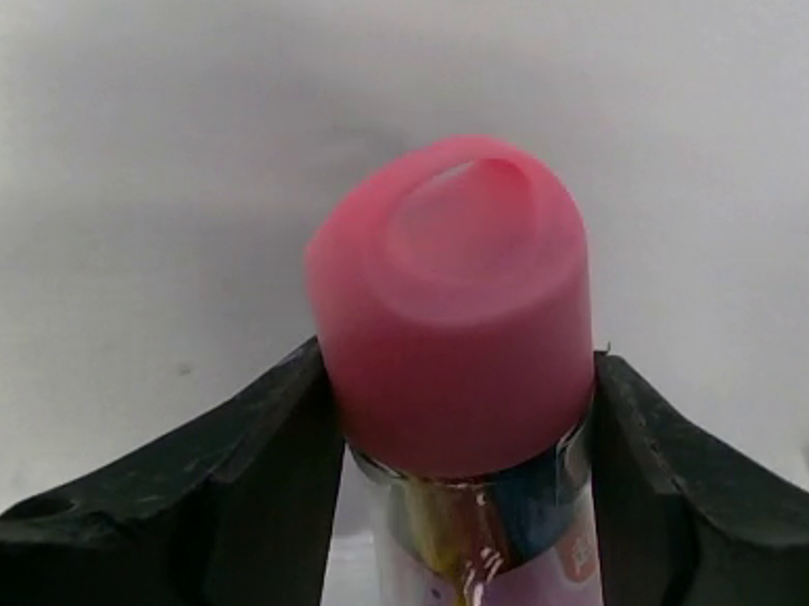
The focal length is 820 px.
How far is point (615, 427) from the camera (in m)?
0.11
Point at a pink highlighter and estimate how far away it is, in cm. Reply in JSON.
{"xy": [446, 268], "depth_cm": 10.9}
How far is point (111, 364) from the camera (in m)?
0.19
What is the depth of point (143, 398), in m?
0.19
